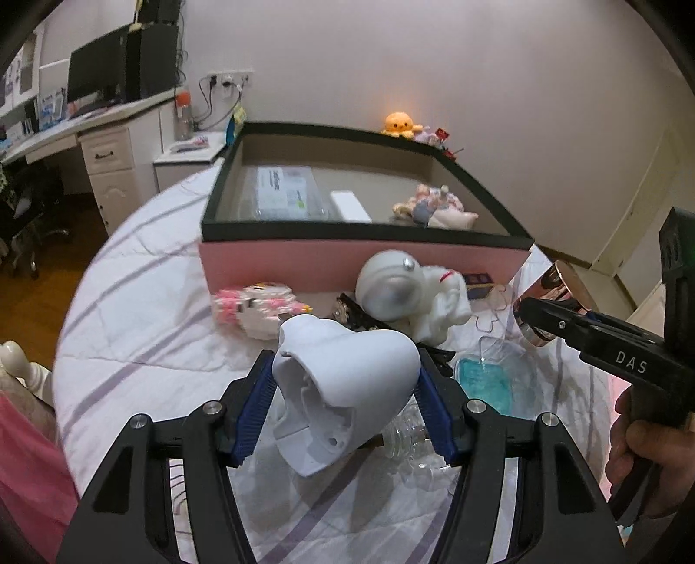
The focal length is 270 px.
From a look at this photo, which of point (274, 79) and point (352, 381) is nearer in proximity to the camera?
point (352, 381)

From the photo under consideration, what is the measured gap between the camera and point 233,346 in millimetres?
145

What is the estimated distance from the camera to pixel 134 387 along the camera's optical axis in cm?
10.9

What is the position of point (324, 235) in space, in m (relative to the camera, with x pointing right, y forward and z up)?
(-0.009, 0.153, 0.029)

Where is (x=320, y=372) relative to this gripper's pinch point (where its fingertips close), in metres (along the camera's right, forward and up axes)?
(-0.005, -0.061, 0.011)

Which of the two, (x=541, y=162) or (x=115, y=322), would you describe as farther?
(x=541, y=162)

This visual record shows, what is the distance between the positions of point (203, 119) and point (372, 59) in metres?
0.899

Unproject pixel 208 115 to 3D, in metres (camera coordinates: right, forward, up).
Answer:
(-0.676, 1.043, 0.870)

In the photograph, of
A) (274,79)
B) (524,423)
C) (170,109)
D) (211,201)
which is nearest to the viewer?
(524,423)

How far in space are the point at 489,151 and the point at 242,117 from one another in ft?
4.536

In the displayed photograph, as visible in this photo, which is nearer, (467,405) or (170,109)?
(467,405)

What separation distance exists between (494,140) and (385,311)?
1647 millimetres

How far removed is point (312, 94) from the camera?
1.057 meters

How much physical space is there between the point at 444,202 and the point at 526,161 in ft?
5.624

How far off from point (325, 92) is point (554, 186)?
1712mm

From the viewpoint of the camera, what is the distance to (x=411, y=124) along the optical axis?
105.0cm

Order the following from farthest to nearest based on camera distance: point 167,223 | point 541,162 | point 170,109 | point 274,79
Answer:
point 541,162 > point 274,79 > point 170,109 > point 167,223

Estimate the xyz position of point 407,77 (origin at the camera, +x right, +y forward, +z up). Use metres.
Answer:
(0.330, 1.003, 1.029)

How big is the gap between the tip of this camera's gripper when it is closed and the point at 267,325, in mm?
43

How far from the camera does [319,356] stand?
7.4cm

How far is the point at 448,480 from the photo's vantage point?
0.108 meters

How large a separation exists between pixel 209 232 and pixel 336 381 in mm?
112

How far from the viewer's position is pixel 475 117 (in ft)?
3.738

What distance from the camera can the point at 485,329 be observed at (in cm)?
19.2

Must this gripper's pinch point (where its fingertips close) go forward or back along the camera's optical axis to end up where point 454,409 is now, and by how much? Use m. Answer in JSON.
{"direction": "back", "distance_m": 0.061}

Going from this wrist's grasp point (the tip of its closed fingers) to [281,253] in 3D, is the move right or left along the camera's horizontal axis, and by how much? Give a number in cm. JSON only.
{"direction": "left", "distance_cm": 3.5}

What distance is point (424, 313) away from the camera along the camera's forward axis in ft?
0.498
